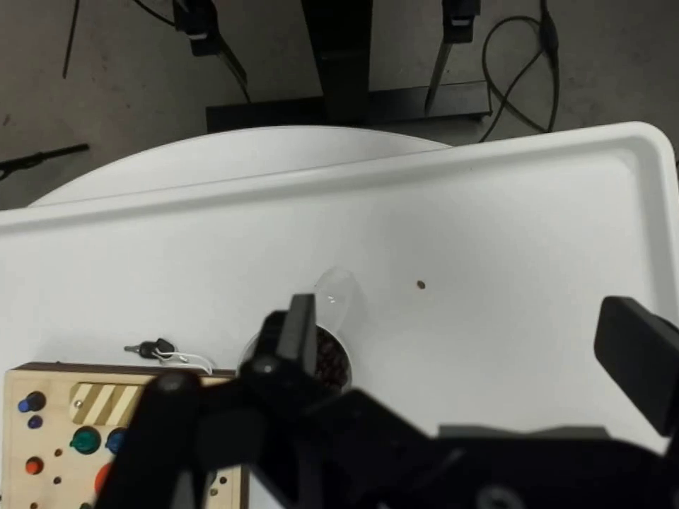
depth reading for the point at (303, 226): 0.445 metres
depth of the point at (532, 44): 1.150 metres
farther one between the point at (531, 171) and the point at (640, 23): the point at (640, 23)
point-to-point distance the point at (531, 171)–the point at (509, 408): 0.201 metres
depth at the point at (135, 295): 0.459 metres
